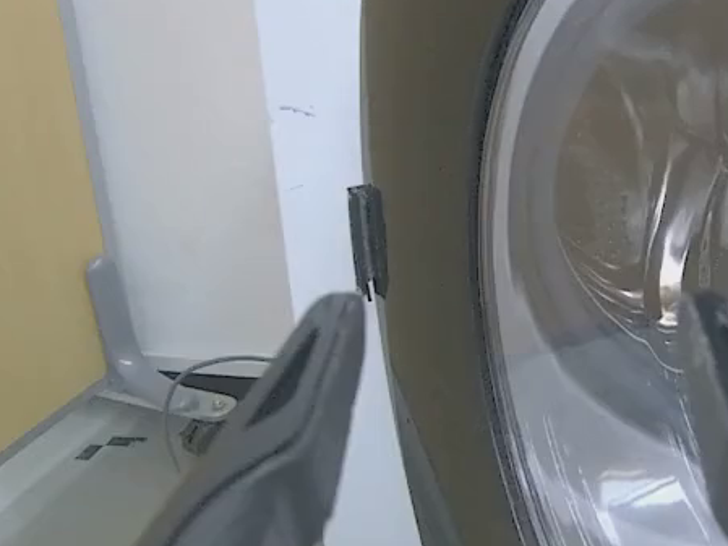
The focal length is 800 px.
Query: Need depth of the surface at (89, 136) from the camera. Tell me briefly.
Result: From where the picture was taken, the surface at (89, 136) is about 1139 mm away.
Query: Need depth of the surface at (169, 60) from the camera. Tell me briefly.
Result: From where the picture was taken, the surface at (169, 60) is about 1073 mm away.
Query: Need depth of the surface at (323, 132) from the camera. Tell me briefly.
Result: From where the picture was taken, the surface at (323, 132) is about 452 mm away.
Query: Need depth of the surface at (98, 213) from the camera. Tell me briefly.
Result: From where the picture was taken, the surface at (98, 213) is about 1168 mm away.
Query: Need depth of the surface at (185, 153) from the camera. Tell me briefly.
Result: From where the picture was taken, the surface at (185, 153) is about 1115 mm away.
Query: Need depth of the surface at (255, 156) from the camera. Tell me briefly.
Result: From where the picture was taken, the surface at (255, 156) is about 1079 mm away.
